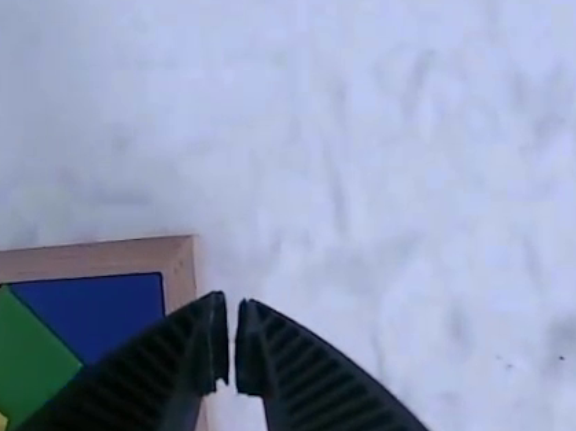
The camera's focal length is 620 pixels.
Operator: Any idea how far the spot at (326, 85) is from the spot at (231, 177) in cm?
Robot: Roughly 3.8cm.
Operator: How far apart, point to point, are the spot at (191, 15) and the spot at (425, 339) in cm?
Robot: The distance is about 11.6cm.
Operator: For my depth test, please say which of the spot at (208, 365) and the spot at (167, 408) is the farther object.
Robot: The spot at (208, 365) lies farther out.
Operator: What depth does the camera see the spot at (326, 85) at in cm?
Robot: The depth is 18.0cm.
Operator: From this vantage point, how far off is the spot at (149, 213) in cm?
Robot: I'd say 18.8cm.
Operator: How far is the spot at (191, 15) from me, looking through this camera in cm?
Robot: It's about 18.6cm away.
